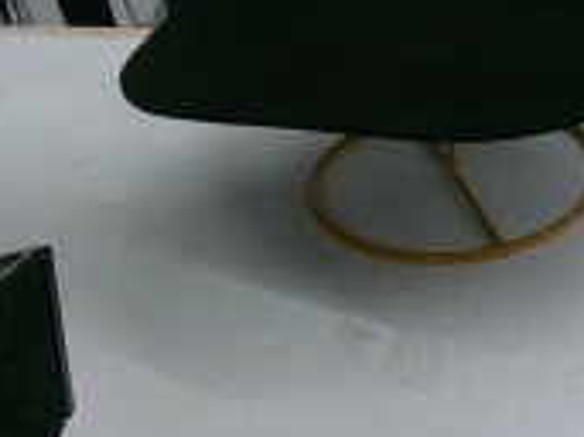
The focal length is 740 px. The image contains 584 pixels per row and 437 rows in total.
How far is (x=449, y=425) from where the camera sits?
252mm

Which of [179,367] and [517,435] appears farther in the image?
[179,367]

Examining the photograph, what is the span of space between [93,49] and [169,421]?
520mm

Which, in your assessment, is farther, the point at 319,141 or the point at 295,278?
the point at 319,141

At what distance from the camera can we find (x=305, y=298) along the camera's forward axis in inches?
12.92

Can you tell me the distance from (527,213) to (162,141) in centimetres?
25.8

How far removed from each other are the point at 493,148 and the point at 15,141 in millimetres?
352

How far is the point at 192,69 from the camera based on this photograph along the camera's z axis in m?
0.263

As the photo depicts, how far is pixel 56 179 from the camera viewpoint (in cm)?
49.0

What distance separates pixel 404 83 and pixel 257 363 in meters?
0.132

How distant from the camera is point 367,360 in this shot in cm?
28.7

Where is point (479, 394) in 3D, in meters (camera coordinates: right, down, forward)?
(0.067, 0.063, 0.260)

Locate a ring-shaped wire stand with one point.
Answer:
(459, 199)

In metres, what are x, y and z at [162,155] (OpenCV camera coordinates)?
(-0.083, -0.041, 0.486)

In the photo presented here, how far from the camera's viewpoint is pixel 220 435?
0.893 feet

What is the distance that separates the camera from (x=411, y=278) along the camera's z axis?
325mm

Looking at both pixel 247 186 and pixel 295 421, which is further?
pixel 247 186

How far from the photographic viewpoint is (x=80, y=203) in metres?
0.454
